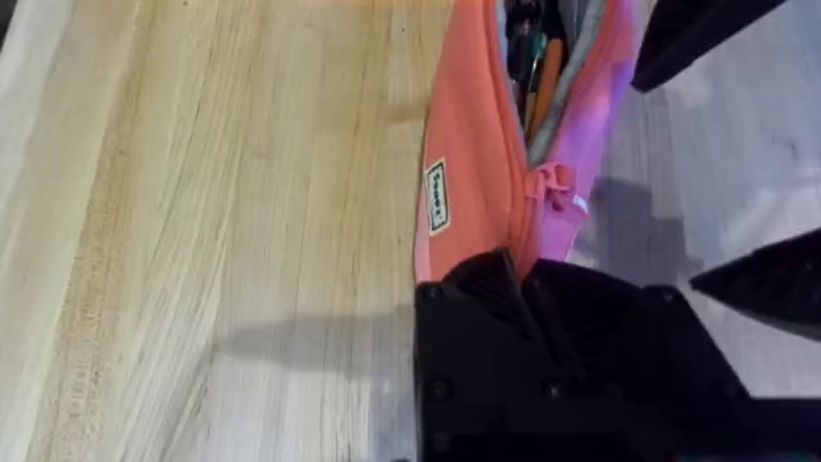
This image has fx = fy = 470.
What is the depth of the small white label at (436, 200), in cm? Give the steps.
Real span ≈ 3.2 cm
Edges: (434, 164), (439, 231)
Span in the image = √((439 - 434)² + (231 - 164)²) = 67 px
Distance = focal length · real span / span in the image = 470 · 3.2 / 67 = 22.4 cm
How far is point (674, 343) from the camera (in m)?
0.141
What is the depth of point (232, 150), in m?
0.300
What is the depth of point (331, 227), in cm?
28.4
